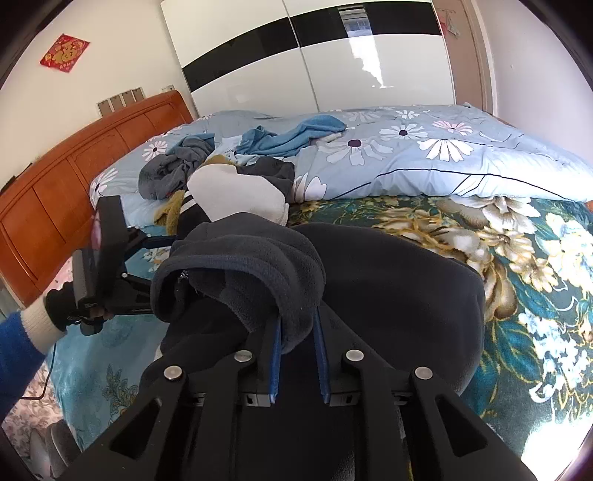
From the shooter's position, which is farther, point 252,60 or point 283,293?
point 252,60

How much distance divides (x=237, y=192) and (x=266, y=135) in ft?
1.356

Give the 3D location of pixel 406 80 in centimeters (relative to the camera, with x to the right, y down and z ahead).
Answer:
(74.5, -116.7, 105.4)

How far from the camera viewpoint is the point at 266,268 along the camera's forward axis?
105 millimetres

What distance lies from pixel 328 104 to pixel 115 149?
1454mm

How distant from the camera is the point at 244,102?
151.0 centimetres

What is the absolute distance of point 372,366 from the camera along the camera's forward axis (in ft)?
0.220

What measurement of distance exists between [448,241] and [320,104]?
1.561 meters

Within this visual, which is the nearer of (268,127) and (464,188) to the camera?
(464,188)

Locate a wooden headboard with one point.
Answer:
(74, 178)

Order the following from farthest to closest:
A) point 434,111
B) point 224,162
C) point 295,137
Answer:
1. point 434,111
2. point 295,137
3. point 224,162

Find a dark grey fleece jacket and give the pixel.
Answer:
(400, 289)

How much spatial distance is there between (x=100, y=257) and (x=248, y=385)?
0.589 feet

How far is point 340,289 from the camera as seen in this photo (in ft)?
0.548

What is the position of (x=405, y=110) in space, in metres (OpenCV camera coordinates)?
(0.513, -0.668, 0.812)

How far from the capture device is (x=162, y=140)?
991 millimetres

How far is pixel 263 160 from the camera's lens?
18.11 inches

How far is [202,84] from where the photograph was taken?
1457 mm

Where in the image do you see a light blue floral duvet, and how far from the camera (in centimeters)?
(426, 155), 33.0 centimeters

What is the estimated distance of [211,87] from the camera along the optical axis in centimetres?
146.1
